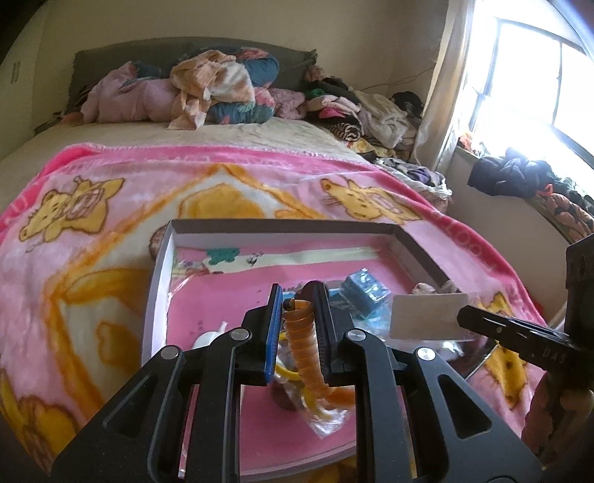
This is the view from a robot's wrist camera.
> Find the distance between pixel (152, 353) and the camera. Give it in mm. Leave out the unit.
112
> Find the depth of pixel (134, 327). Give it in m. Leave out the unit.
0.142
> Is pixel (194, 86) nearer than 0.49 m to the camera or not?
No.
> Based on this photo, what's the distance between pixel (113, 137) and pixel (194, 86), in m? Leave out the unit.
0.406
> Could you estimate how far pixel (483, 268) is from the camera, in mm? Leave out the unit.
343
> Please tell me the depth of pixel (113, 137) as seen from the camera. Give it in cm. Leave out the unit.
59.6
